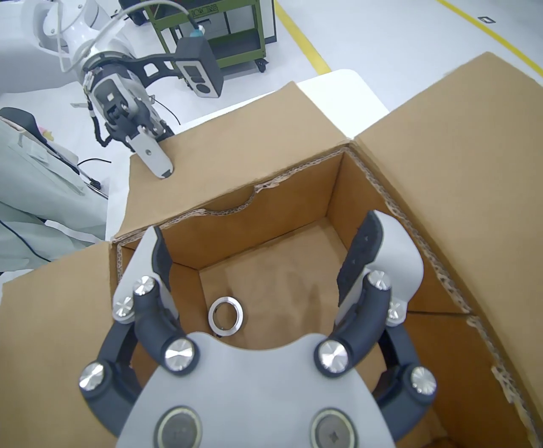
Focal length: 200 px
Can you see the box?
Yes.
